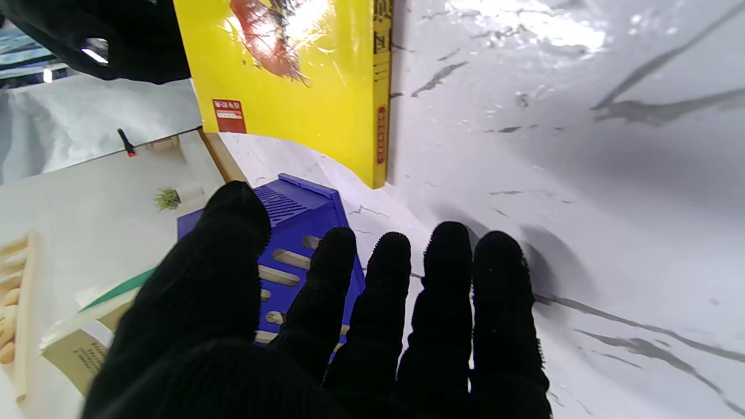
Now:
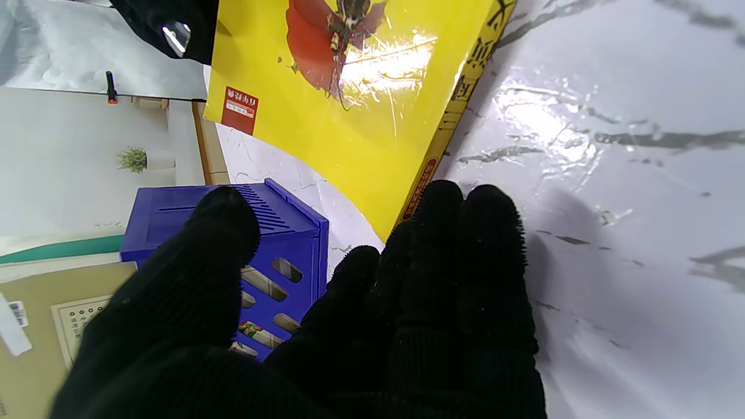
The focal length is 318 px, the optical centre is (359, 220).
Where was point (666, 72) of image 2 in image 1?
out of view
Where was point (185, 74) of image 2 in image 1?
[183, 106]
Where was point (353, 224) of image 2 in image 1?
[354, 185]
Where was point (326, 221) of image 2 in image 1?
[335, 192]
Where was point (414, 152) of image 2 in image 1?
[371, 103]
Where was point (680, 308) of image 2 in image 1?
[598, 153]
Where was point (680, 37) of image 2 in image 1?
out of view
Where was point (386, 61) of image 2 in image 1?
[318, 37]
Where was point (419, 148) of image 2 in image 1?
[374, 97]
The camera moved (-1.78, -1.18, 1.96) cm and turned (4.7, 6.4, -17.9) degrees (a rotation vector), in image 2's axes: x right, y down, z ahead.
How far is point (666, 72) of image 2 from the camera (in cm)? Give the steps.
Same point in image 1: out of view, so can't triangulate
Depth ≈ 6.8 cm
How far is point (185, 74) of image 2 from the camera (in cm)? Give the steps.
Same point in image 1: (183, 106)
Lens distortion: small
Corrected for the turn = (183, 106) rotated by (-4.7, -6.4, 17.9) degrees = (183, 73)
Disparity in x = 183 - 185 = -2 px, too small to triangulate
Depth ≈ 214.8 cm
